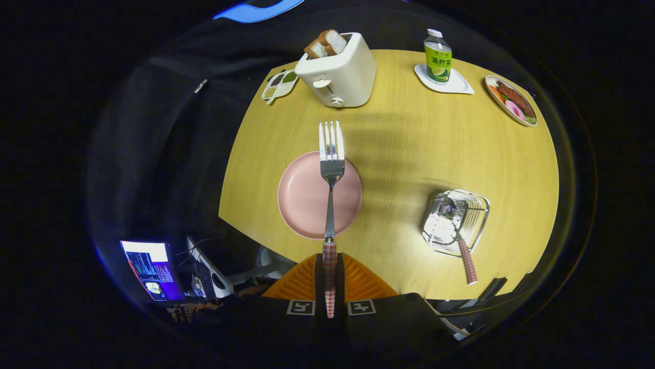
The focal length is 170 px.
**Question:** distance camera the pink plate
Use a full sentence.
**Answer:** Along the camera's viewing axis, the pink plate is 392 mm out.

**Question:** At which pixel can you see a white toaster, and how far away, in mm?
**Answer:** (x=339, y=72), 227 mm

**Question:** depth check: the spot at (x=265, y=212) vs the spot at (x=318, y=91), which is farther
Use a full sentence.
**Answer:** Out of the spot at (x=265, y=212) and the spot at (x=318, y=91), the one further from the camera is the spot at (x=265, y=212).

